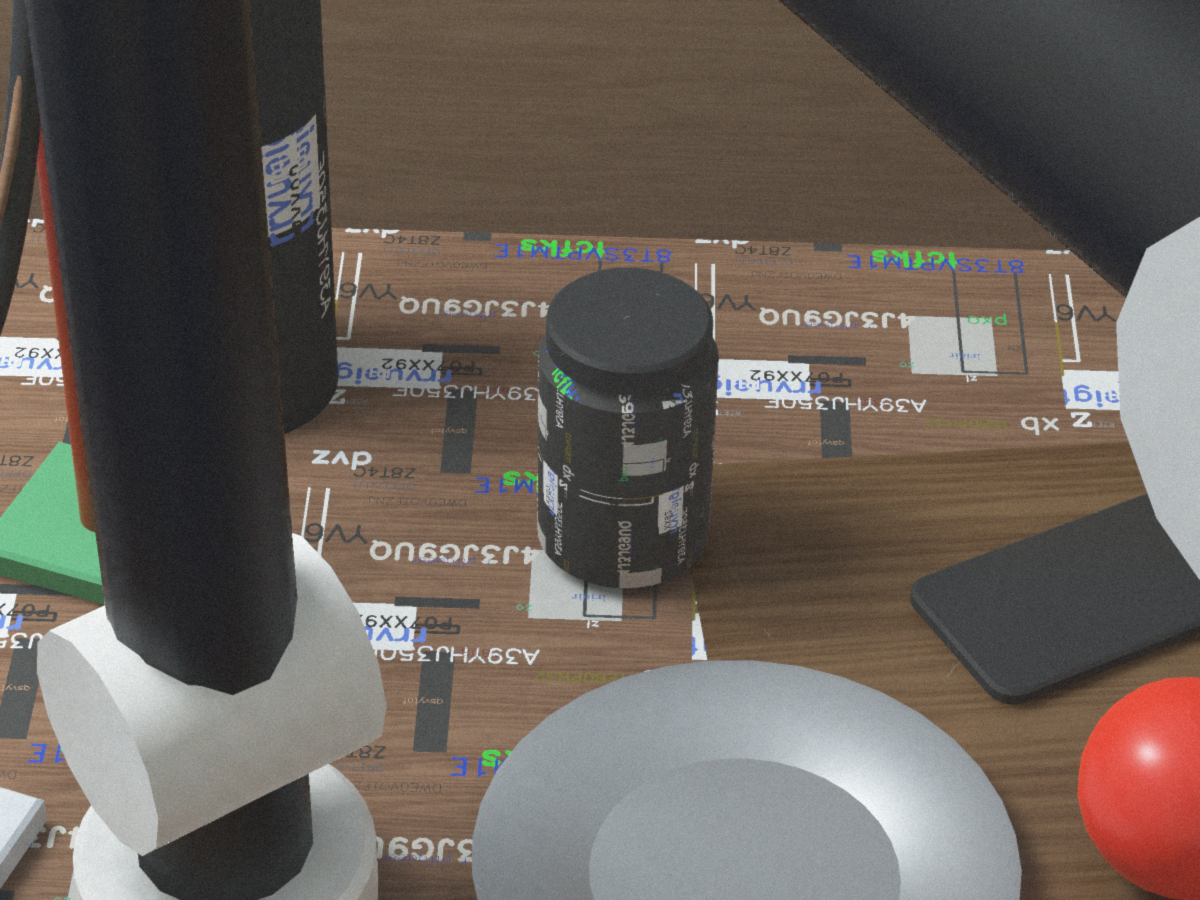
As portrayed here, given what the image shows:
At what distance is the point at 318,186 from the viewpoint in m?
1.33

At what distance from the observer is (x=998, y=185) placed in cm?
59.0

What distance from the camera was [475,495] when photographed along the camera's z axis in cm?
136.5

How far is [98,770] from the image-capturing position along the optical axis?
1.10 metres

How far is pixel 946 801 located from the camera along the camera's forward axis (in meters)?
1.22

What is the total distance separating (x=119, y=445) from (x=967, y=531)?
464mm

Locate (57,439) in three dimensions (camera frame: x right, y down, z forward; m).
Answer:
(-0.237, -0.005, 1.388)

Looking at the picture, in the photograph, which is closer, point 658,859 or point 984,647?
point 658,859

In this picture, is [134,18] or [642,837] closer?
[134,18]

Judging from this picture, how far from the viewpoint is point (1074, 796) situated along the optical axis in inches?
48.75

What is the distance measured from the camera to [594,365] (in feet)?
4.08

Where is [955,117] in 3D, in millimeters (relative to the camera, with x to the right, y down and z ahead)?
(65, -61, 582)

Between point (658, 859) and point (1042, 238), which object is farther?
point (1042, 238)

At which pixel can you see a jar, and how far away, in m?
(626, 427), 1.256 m

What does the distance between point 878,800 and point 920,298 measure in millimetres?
323

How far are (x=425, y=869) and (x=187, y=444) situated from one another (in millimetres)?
266

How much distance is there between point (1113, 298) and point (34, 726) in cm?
54.1

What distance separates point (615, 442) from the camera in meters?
1.26
